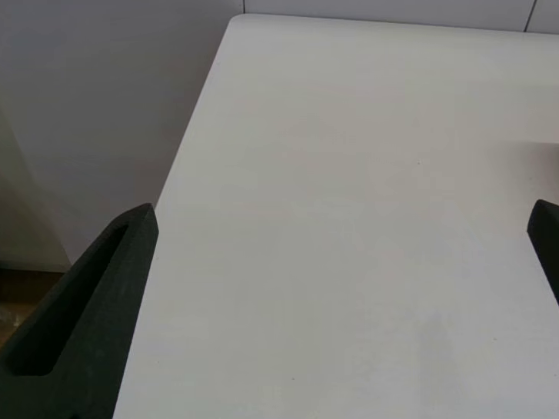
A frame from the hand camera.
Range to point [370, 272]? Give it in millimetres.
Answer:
It's roughly 364 millimetres from the lens.
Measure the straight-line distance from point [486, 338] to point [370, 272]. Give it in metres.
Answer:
approx 0.093 metres
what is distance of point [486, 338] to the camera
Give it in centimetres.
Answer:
About 32.2 centimetres.
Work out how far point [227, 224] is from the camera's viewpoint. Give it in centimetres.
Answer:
It's 39.8 centimetres away.
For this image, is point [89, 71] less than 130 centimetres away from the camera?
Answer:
yes
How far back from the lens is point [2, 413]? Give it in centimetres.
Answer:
6.7 centimetres.
